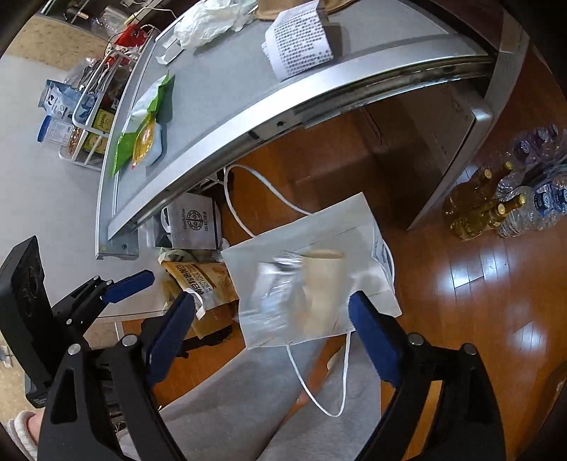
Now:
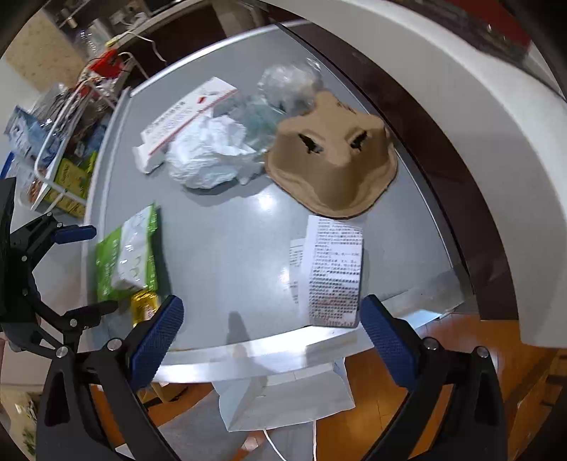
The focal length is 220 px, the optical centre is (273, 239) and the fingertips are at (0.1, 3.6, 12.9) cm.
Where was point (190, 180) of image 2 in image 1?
[193, 37]
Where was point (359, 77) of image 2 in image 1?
out of view
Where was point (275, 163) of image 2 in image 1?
[261, 10]
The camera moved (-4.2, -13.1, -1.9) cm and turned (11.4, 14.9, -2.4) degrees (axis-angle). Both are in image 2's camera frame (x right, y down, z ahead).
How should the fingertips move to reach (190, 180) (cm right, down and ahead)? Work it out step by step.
Same point in image 1: (193, 37)
Lens distortion: too large to triangulate
Depth ≈ 17.2 cm
Right of the camera ≈ -7.1 cm
Down from the camera ≈ -5.0 cm
From the fingertips = (right, down, depth) − fingertips = (-7.1, -5.0, 17.2) − (0.1, 3.6, 12.9) = (-7.2, -8.6, 4.3) cm
If I closed now, would that point be between the fingertips? no
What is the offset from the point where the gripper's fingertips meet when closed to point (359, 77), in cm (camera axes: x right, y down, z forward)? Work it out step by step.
Same point in image 1: out of view, so can't triangulate
Depth ≈ 15.1 cm
Right of the camera ≈ 8.0 cm
Down from the camera ≈ -15.1 cm
From the fingertips = (right, down, depth) − fingertips = (8.0, -15.1, 15.1) − (0.1, 3.6, 12.9) = (7.9, -18.7, 2.2) cm
If I closed now, would that point be between the fingertips? no
